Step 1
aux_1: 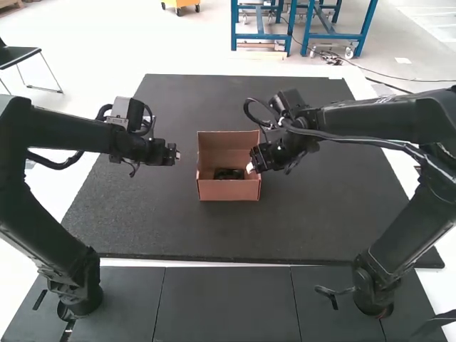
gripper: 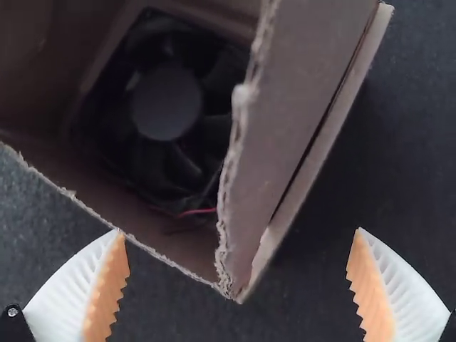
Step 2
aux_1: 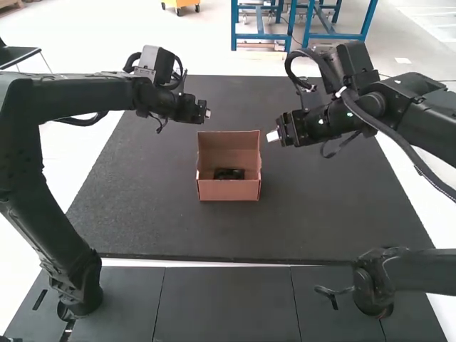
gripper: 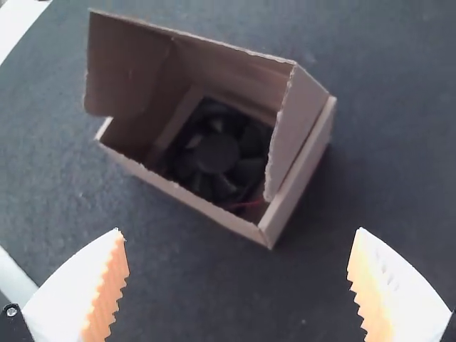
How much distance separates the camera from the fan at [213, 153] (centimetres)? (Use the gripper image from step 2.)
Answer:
approx. 36.7 cm
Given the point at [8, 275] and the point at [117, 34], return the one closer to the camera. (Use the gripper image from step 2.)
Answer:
the point at [117, 34]
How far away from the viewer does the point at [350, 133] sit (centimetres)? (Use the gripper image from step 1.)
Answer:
approx. 21.3 cm
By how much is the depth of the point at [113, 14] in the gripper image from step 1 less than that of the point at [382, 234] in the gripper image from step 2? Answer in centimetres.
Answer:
12.6 cm
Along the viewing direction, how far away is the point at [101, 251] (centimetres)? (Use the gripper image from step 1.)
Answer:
approx. 12.4 cm
